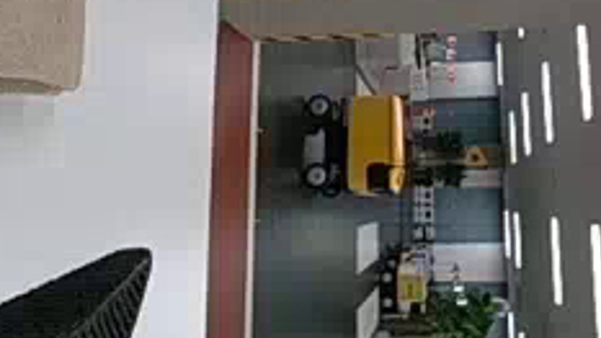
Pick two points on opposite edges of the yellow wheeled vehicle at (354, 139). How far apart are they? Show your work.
Physical span ≈ 69.8 cm
Edges: (354, 99), (354, 192)
Span in pixels = 192 - 99 = 93 px
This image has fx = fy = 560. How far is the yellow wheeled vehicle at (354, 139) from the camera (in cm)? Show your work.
Distance from the camera = focal length · physical span / span in pixels = 560 · 69.8 / 93 = 420.3 cm
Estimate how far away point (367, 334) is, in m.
6.565
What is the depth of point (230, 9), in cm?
264.0
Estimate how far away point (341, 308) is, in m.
5.280
